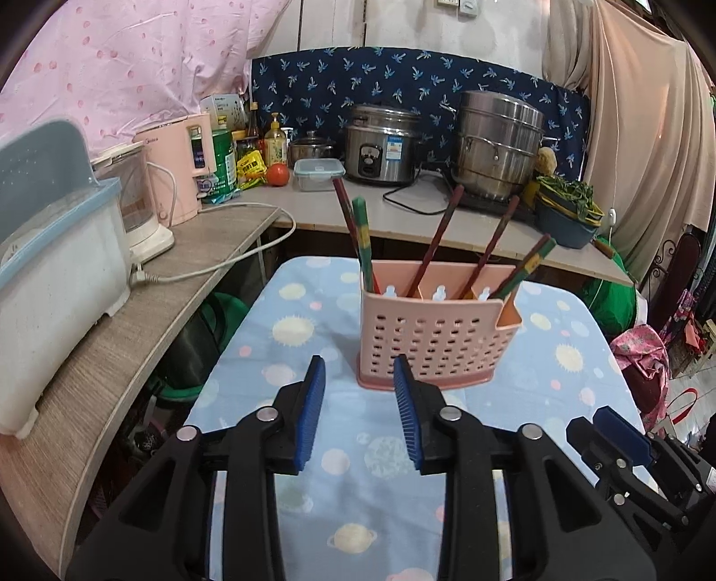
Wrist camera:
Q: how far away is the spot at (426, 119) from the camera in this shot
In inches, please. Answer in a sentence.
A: The distance from the camera to the spot at (426, 119) is 36 inches.
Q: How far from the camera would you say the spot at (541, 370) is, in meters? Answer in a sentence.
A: In camera coordinates, the spot at (541, 370) has a depth of 0.34 meters.
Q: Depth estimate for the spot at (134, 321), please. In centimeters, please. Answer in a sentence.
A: Along the camera's viewing axis, the spot at (134, 321) is 29 centimeters out.
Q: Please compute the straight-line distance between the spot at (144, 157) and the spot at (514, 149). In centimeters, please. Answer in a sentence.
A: The spot at (144, 157) and the spot at (514, 149) sit about 89 centimeters from each other.
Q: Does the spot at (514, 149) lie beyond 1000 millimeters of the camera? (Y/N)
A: N.
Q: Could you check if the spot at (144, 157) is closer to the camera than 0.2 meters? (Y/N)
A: N.
